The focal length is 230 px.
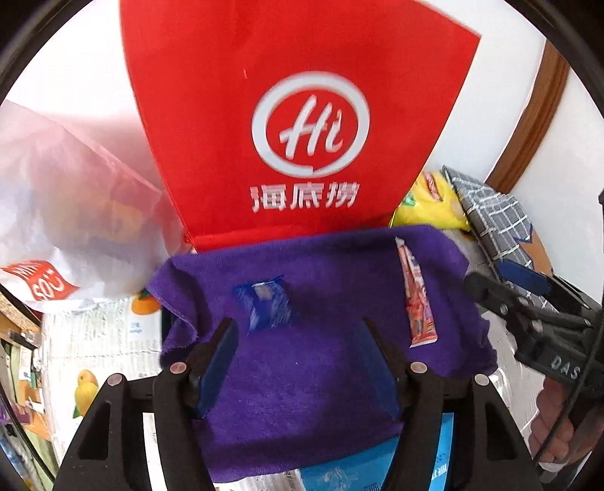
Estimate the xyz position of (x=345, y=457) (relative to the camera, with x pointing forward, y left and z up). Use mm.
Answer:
(131, -37, -152)

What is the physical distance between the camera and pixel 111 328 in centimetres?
19.7

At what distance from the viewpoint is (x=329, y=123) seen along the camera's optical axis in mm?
139

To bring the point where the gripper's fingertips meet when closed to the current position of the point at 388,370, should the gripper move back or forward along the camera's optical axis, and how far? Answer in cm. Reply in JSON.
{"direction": "back", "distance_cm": 5.6}

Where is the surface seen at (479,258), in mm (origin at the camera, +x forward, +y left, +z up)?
(299, -300, 6)

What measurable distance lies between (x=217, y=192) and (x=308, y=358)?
17.0 cm

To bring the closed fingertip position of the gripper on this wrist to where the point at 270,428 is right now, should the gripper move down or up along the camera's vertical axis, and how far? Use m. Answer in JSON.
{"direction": "down", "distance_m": 0.115}

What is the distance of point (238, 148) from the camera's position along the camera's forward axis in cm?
14.3

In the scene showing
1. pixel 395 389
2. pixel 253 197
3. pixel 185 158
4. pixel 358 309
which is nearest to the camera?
pixel 395 389

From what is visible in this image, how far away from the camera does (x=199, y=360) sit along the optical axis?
7.9 cm

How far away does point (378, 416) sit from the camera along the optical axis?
179mm

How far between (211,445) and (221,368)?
0.462 feet

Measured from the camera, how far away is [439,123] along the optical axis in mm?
140

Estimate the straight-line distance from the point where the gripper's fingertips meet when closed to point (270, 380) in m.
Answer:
0.102

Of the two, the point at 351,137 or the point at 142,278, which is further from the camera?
the point at 142,278

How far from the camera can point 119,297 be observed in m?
0.203

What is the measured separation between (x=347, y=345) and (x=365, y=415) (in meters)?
0.076

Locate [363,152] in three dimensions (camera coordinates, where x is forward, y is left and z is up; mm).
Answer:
(164, -52, 87)

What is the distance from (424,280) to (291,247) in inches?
6.67

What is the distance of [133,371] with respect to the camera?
179 millimetres

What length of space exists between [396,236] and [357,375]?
16.5cm

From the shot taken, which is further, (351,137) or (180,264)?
(180,264)

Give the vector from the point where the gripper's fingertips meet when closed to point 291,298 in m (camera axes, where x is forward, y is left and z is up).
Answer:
(0.108, 0.006, -0.003)

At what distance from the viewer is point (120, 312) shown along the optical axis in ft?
0.685

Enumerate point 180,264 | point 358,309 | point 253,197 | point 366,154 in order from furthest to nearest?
1. point 358,309
2. point 180,264
3. point 253,197
4. point 366,154

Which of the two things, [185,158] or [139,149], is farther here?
[139,149]

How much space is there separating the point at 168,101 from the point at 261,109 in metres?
0.058
